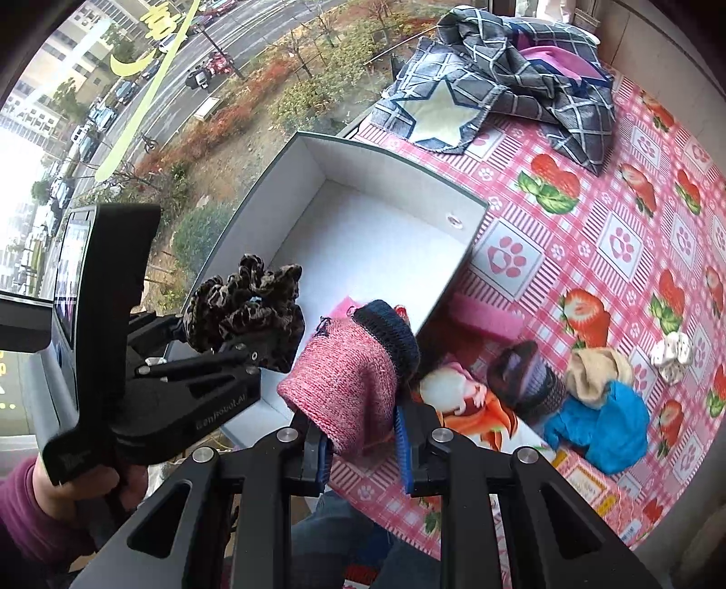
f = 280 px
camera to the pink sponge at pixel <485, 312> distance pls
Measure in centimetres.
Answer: About 23.1 centimetres.
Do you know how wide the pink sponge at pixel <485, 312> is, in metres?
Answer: About 0.027 metres.
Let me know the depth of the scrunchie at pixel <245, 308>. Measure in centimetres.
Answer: About 17.2 centimetres.
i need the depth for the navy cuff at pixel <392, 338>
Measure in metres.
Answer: About 0.103 metres.
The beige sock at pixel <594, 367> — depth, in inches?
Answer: About 7.8 inches.
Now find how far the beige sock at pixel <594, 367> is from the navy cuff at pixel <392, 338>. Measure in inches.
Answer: About 9.3 inches.
